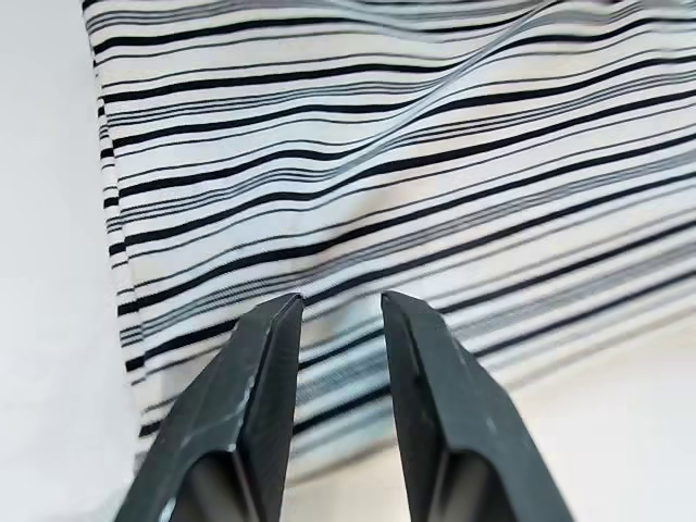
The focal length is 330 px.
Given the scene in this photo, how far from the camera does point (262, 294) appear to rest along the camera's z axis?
0.118 metres

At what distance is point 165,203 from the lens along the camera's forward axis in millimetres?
128

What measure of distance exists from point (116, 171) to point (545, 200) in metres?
0.176

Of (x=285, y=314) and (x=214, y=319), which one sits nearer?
(x=285, y=314)

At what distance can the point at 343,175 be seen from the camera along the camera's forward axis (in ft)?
0.433

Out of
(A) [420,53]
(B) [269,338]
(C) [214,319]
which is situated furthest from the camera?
(A) [420,53]

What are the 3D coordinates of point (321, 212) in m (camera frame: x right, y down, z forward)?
(-0.010, -0.026, 0.126)

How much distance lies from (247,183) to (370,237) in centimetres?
5.4

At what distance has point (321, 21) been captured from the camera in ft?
0.498

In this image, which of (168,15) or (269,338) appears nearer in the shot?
(269,338)

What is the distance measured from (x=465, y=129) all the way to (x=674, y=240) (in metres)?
0.101

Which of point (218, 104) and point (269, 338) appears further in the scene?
point (218, 104)

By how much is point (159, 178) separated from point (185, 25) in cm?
7.9

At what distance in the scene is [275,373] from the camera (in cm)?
6.8

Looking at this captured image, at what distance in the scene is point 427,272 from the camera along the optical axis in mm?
126

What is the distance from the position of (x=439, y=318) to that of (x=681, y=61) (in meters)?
0.215

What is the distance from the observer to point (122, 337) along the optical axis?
0.384 ft

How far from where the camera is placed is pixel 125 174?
13.2 cm

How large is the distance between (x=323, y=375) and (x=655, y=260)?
14.5cm

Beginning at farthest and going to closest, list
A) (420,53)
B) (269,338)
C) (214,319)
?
(420,53), (214,319), (269,338)

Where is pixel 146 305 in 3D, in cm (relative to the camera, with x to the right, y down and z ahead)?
(-7.2, 0.9, 11.9)

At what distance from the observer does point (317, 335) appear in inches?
4.44

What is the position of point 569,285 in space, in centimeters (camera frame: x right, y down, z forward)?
(8.9, 0.2, 13.2)
